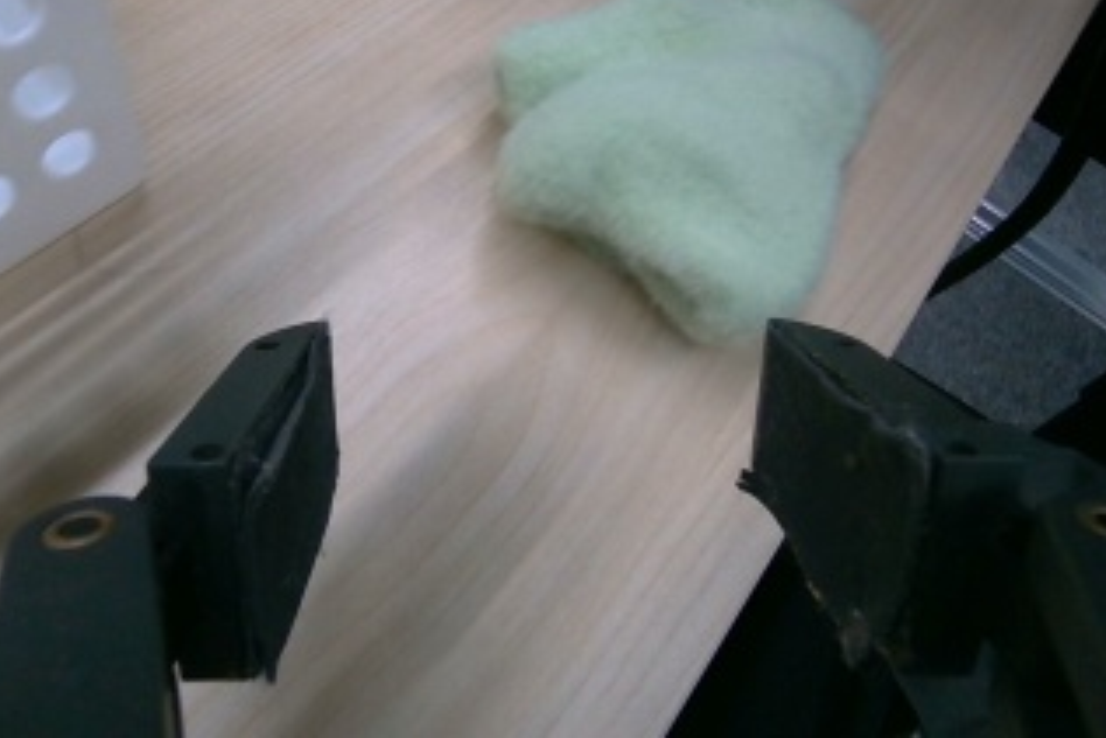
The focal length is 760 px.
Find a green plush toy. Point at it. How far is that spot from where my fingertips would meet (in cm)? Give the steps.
Where the fingertips would meet: at (554, 368), depth ≈ 11.4 cm
Green plush toy: at (687, 99), depth ≈ 15.2 cm
Ahead = object depth - fingertip depth = 15.2 - 11.4 = 3.8 cm
Right of the fingertips ≈ 3.0 cm
Down from the fingertips ≈ -5.1 cm
Straight-line distance = √(ahead² + right² + down²) = √(3.8² + 3.0² + (-5.1)²) = 7.0 cm
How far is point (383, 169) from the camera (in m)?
0.166
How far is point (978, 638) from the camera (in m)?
0.068
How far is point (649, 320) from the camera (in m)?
0.162
